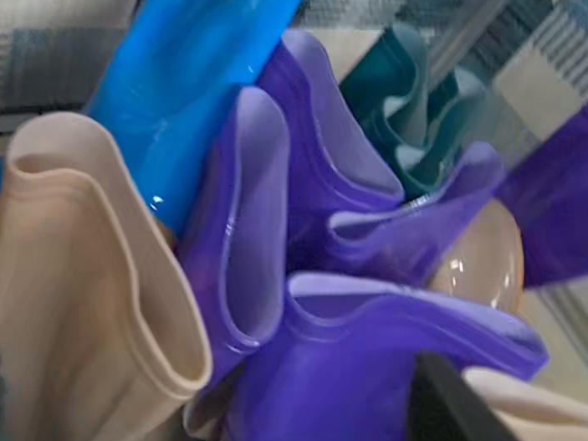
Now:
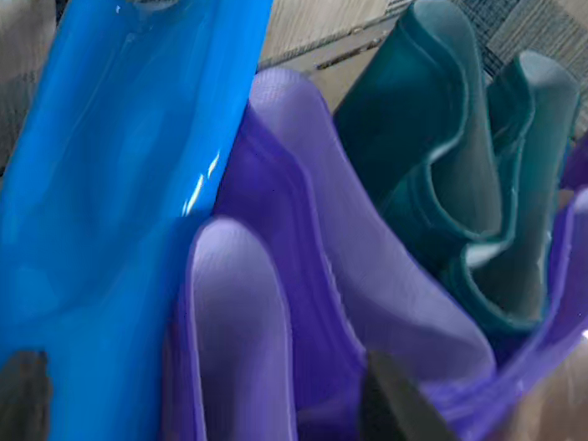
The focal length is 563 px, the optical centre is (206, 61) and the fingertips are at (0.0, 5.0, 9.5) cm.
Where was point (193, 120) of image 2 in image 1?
[246, 37]
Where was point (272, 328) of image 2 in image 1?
[281, 144]
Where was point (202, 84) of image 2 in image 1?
[255, 18]
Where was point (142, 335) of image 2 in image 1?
[197, 137]
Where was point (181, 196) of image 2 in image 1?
[234, 73]
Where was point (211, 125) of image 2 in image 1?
[258, 41]
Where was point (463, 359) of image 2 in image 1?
[385, 195]
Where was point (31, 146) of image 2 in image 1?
[133, 41]
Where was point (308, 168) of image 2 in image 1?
[312, 81]
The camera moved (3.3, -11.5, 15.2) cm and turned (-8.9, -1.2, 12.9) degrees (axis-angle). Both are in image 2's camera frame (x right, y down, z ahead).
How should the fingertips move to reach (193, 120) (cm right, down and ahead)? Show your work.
Match in image 1: (246, 37)
Lens distortion: small
Without the rotation = (246, 37) rotated by (8.9, 1.2, -12.9) degrees = (242, -61)
Disparity in y = -61 - 120 = -181 px
Pixels from centre = -61 - 61 = -122 px
Depth = (focal length · move down - pixels from centre · move ahead) / disparity = (563 · (-11.5) - (-122) · 15.2) / (-181) = (-6474.5 - (-1854.4)) / (-181) = -4620.1 / (-181) = 25.5 cm
Right of the camera ≈ -0.6 cm
Down from the camera ≈ 2.5 cm
Offset = (right, down, depth) - fingertips = (-0.6, 2.5, 25.5) - (0.0, 5.0, 9.5) = (-0.6, -2.5, 16.0) cm
Between the fingers? no
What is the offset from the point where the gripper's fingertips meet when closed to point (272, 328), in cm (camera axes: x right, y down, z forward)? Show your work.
Match in image 1: (281, 144)
Lens distortion: small
Without the rotation = (281, 144) rotated by (8.9, 1.2, -12.9) degrees = (299, 37)
Disparity in y = 37 - 328 = -291 px
Pixels from centre = 37 - 61 = -24 px
Depth = (focal length · move down - pixels from centre · move ahead) / disparity = (563 · (-11.5) - (-24) · 15.2) / (-291) = (-6474.5 - (-364.8)) / (-291) = -6109.7 / (-291) = 21.0 cm
Right of the camera ≈ 2.5 cm
Down from the camera ≈ 9.3 cm
Offset = (right, down, depth) - fingertips = (2.5, 9.3, 21.0) - (0.0, 5.0, 9.5) = (2.5, 4.3, 11.5) cm
Between the fingers? no
